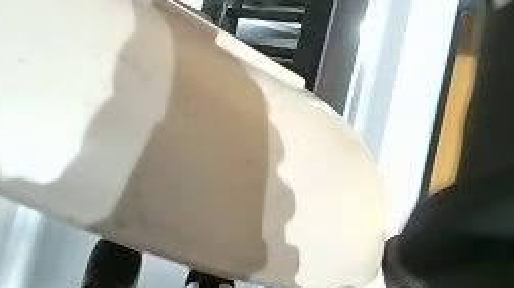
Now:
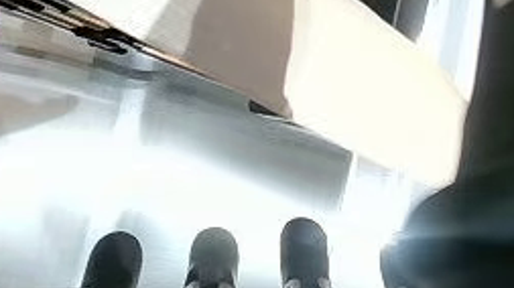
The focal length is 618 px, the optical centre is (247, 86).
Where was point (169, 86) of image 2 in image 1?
hidden
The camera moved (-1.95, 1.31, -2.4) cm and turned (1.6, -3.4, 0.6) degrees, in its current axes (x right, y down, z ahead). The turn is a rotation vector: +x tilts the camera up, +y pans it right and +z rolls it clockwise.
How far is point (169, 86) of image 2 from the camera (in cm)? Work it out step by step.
Same point in image 1: hidden, so can't triangulate
Depth ≈ 45.2 cm
